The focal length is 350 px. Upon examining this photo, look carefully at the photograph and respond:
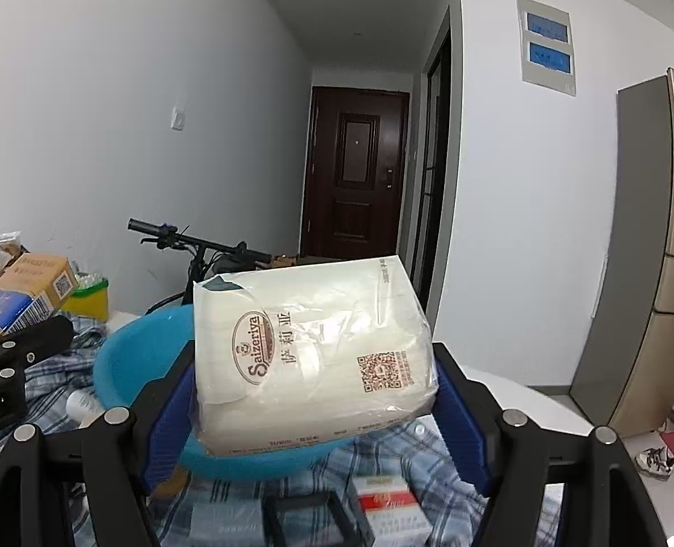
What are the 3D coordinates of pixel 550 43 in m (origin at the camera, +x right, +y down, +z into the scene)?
(1.115, -1.131, 1.221)

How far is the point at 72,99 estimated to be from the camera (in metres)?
0.71

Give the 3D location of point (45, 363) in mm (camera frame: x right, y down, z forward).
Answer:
(-388, 130, 335)

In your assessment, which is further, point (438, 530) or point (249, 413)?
point (438, 530)

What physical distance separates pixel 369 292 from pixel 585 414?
206.2cm

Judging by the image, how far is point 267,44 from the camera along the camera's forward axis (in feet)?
7.25

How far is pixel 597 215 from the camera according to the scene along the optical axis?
4.676 feet

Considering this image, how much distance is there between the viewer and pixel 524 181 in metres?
1.45

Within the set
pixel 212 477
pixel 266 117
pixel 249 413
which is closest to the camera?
pixel 249 413

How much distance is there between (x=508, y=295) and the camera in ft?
5.27

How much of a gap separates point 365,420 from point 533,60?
186.4 cm

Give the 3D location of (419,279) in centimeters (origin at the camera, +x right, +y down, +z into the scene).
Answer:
(72.2, 5.3, 299.5)

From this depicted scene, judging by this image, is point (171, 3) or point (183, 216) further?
point (183, 216)

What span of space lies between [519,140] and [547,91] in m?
0.33

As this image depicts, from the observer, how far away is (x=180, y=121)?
52.78 inches

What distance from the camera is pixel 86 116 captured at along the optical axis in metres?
0.79

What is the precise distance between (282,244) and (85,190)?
2.78m

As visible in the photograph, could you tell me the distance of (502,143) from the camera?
4.660 feet

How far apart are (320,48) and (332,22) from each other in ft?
2.48

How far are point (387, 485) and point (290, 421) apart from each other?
0.898ft

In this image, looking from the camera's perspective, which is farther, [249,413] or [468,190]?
[468,190]

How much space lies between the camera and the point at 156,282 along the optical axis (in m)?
1.38

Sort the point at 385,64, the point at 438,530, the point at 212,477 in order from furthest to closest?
the point at 385,64, the point at 212,477, the point at 438,530
